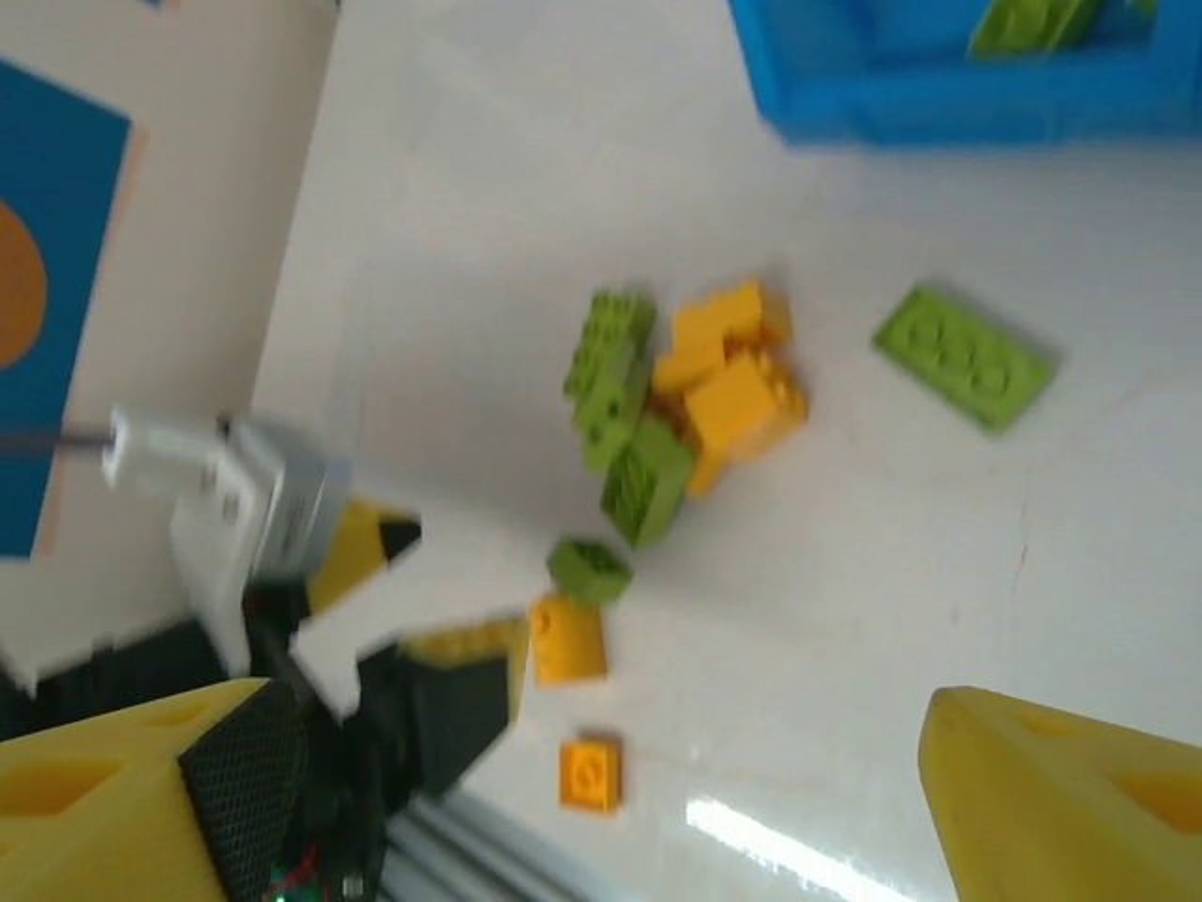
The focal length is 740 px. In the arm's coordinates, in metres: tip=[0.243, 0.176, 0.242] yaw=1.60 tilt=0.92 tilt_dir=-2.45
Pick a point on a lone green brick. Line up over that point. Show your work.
Lone green brick: at (960, 354)
Going straight down, the gripper lands at: (1003, 649)
Offset right in the image ≈ -0.003 m
Offset up in the image ≈ 0.113 m
Image right, in the arm's axes = (cos(yaw), sin(yaw)) = (cos(1.60), sin(1.60)) = (-0.029, 1.000)
Image up, in the arm's axes = (-sin(yaw), cos(yaw)) = (-1.000, -0.029)
Move = offset right · image right + offset up · image up = -0.003 · (-0.029, 1.000) + 0.113 · (-1.000, -0.029) = (-0.113, -0.006) m
New position = tip + move = (0.243, 0.176) + (-0.113, -0.006) = (0.130, 0.170) m
Distance to move = √((-0.113)² + (-0.006)²) = 0.113 m
Already lined up (within 0.02 m)? 0.113 ≥ 0.02, so no
